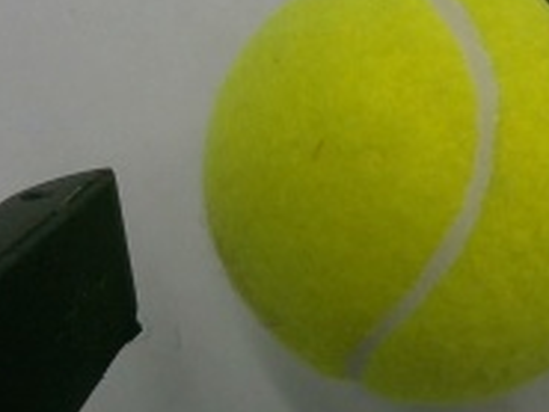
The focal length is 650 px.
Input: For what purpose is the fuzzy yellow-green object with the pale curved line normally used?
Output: Playing tennis
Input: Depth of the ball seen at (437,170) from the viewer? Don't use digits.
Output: seven centimetres
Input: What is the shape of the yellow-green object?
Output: The yellow-green object is round, like a sphere.
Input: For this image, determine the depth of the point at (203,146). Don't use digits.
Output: fourteen centimetres
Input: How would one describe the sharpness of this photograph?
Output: Soft and slightly blurry
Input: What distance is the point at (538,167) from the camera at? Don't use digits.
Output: seven centimetres
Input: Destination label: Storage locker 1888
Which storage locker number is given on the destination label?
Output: The destination label gives storage locker number 1888.
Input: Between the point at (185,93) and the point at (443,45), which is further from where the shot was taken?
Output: the point at (185,93)
